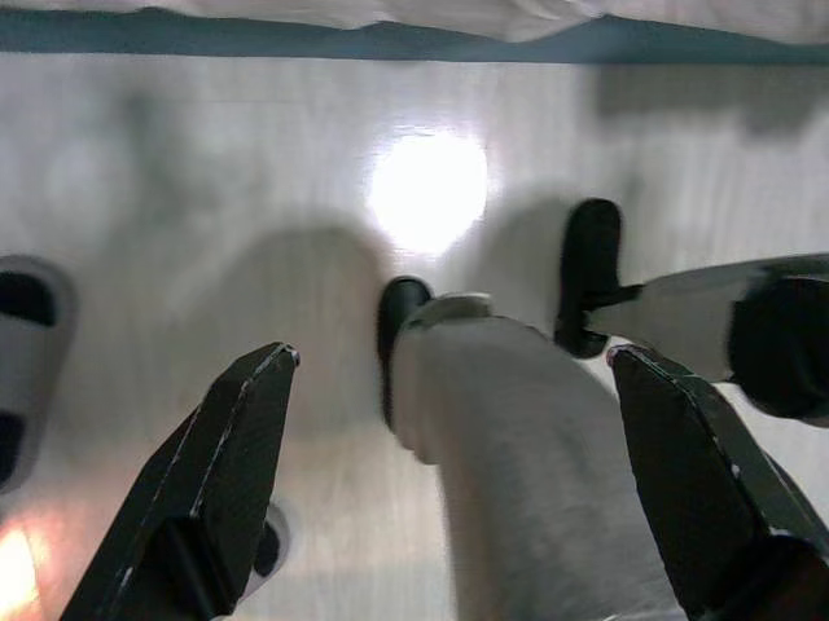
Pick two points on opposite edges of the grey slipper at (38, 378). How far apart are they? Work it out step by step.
Real size ≈ 19.7 cm
Edge pixels: (38, 259), (38, 448)
Size in pixels = 448 - 259 = 189 px
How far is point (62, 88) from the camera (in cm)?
48.9
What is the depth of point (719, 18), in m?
0.324
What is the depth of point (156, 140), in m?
0.510
